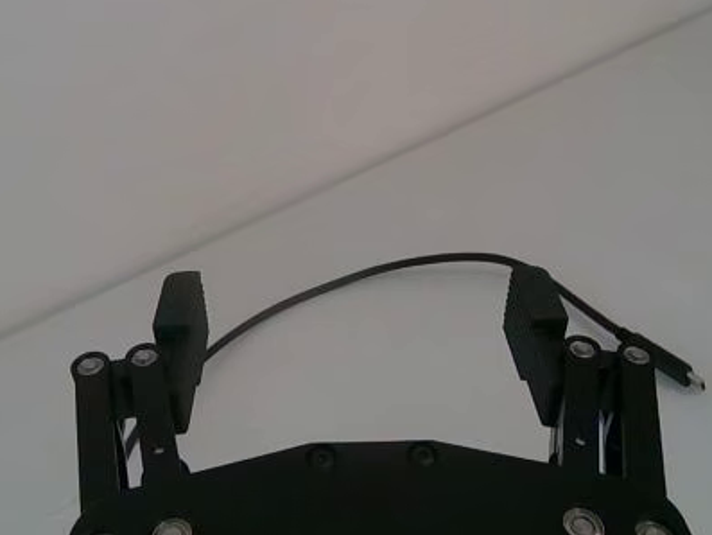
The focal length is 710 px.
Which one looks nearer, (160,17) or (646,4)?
(160,17)

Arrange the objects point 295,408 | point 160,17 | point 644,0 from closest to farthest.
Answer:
point 295,408 < point 160,17 < point 644,0

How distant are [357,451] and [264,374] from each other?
0.865 feet

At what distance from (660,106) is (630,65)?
9.8 centimetres

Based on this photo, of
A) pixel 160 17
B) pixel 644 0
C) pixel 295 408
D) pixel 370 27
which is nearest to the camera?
pixel 295 408

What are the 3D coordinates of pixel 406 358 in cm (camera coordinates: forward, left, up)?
(36.6, -2.5, -4.6)

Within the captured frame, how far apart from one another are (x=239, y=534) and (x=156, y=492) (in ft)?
0.051

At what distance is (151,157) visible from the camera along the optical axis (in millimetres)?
466

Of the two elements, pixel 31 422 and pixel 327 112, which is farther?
pixel 327 112

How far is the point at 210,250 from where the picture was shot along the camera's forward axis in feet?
1.626

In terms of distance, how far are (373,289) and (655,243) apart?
6.29 inches

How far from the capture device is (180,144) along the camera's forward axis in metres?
0.473

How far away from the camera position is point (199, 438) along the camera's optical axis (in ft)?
1.145

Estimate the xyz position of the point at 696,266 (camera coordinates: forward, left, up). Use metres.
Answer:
(0.377, -0.179, 0.001)

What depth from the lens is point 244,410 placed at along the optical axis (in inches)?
14.05

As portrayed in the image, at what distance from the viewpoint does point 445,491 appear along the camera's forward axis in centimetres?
11.0

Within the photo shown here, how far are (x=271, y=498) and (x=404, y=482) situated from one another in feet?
0.067

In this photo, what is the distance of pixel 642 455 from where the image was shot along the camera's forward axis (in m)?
0.133

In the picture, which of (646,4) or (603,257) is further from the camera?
(646,4)

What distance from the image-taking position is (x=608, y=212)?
16.95 inches

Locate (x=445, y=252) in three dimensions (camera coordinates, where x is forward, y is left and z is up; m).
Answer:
(0.427, -0.054, 0.010)

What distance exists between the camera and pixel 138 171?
1.528 ft

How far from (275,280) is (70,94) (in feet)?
0.560
